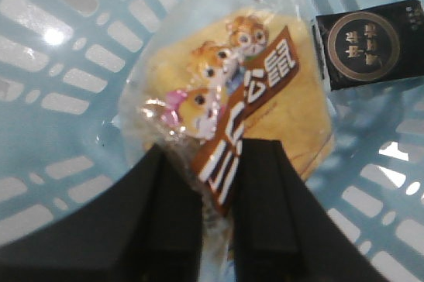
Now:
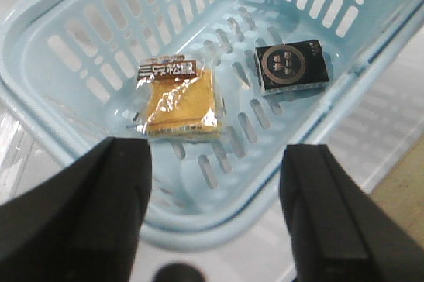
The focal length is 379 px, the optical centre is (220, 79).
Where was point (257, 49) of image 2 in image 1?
[319, 19]
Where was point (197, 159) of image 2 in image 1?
hidden
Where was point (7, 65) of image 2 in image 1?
out of view
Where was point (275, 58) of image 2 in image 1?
[349, 36]
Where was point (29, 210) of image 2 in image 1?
on the gripper
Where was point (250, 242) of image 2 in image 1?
out of view
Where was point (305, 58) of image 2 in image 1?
[399, 35]
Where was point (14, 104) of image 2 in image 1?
out of view
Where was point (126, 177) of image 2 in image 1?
on the gripper
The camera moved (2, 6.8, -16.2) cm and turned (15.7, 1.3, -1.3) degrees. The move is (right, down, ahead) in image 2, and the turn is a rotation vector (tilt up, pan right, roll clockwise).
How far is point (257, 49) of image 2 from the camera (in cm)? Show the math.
In image 1: (319, 19)
Lens distortion: small
Corrected for the turn = (319, 19) rotated by (-15.7, -1.3, 1.3) degrees = (310, 126)
Shift in y = 126 − 49 = 77 px
Pixels from centre = 126 − 79 = 47 px
Depth = (focal length × move down − pixels from centre × move ahead) ÷ shift = (379 × 6.8 − 47 × (-16.2)) ÷ 77 = (2577.2 − (-761.4)) ÷ 77 = 3338.6 ÷ 77 = 43.4 cm
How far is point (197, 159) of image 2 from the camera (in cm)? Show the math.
In image 1: hidden, so can't triangulate
Estimated depth ≈ 40.6 cm
